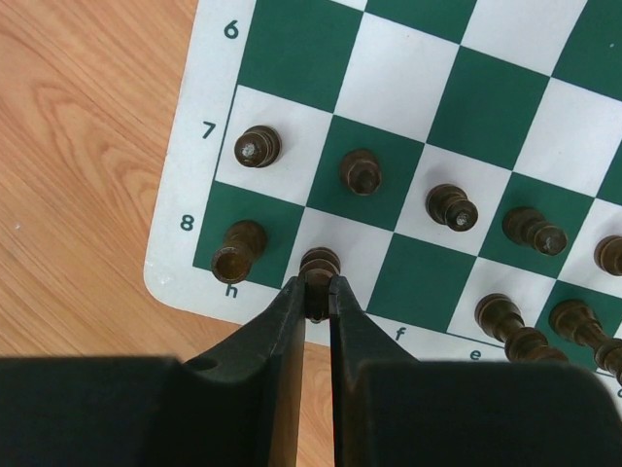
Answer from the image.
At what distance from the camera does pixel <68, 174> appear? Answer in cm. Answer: That's 16.7 centimetres.
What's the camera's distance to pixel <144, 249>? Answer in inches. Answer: Depth: 6.9 inches.
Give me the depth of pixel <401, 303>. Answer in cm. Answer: Pixel <401, 303> sits about 17.6 centimetres away.
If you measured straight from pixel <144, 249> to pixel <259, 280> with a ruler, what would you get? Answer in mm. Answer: Approximately 48 millimetres.
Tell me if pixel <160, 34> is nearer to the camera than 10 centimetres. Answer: no
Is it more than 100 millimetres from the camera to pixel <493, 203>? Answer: yes
